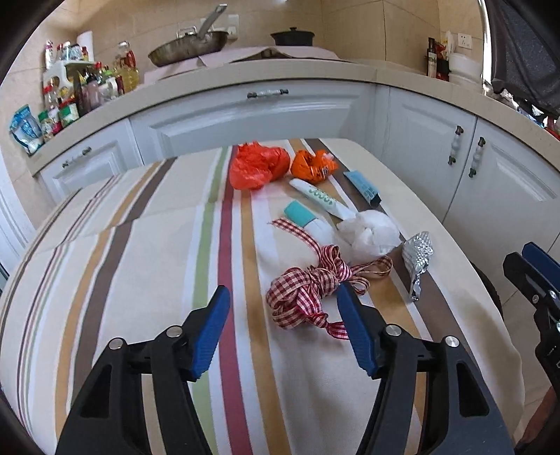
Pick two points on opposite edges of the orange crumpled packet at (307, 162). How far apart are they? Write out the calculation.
Physical span ≈ 4.9 cm
Edge pixels: (294, 157), (332, 172)
Apparent span = √((332 - 294)² + (172 - 157)²) = 41 px
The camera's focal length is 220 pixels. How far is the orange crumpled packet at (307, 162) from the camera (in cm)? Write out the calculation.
Depth = focal length · physical span / apparent span = 220 · 4.9 / 41 = 26.3 cm
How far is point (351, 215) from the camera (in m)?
0.20
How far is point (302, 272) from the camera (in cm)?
12.5
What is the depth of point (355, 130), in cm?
68.6
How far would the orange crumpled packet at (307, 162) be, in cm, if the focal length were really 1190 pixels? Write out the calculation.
Depth = focal length · physical span / apparent span = 1190 · 4.9 / 41 = 142.2 cm
